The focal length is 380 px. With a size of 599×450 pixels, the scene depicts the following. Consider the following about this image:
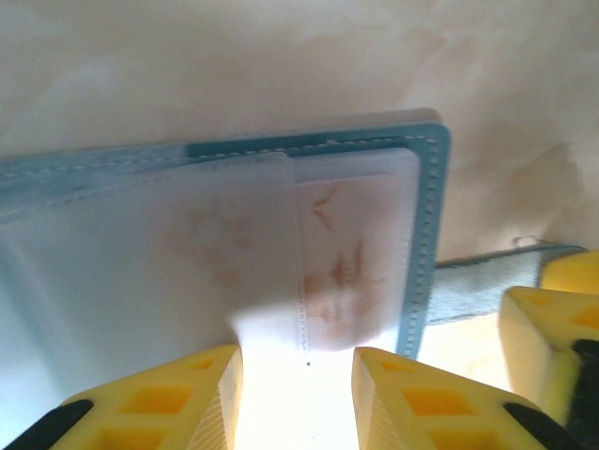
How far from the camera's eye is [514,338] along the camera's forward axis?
9.3 centimetres

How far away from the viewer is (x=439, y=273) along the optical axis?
4.22 inches

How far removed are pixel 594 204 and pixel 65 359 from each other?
15.0 centimetres

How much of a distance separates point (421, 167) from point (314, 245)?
0.03 metres

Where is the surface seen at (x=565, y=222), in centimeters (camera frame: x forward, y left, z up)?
(11.1, -7.9, 0.1)

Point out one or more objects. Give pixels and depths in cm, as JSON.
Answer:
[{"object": "pale credit card", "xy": [352, 243], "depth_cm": 9.3}]

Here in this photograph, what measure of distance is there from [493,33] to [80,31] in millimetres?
81

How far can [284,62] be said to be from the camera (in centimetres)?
7.3

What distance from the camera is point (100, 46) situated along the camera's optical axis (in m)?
0.06

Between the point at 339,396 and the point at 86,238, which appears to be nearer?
the point at 86,238

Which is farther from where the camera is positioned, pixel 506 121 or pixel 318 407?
pixel 318 407

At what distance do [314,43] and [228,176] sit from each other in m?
0.03

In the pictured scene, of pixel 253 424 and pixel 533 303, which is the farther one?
pixel 253 424

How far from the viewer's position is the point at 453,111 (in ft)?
0.28

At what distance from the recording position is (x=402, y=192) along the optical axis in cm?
9.1

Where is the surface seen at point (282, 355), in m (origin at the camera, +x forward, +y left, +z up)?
(0.103, 0.005, -0.036)

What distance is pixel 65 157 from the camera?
7.0 centimetres

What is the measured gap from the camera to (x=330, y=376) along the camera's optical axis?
112mm
